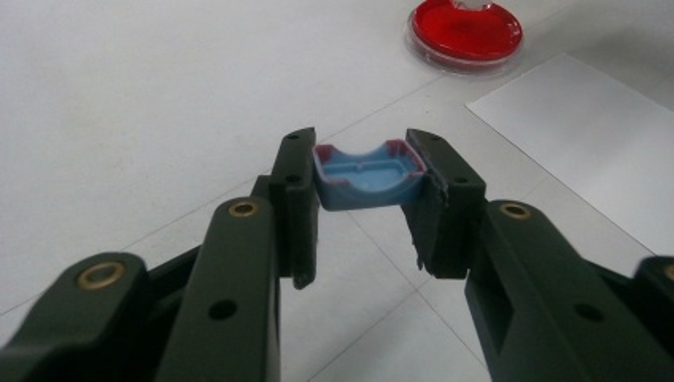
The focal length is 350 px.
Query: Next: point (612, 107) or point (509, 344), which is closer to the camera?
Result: Closer: point (509, 344)
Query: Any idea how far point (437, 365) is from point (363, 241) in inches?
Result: Straight line: 2.3 in.
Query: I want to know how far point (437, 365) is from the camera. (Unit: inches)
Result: Approximately 5.1 in.
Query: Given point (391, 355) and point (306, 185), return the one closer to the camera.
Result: Point (306, 185) is closer.
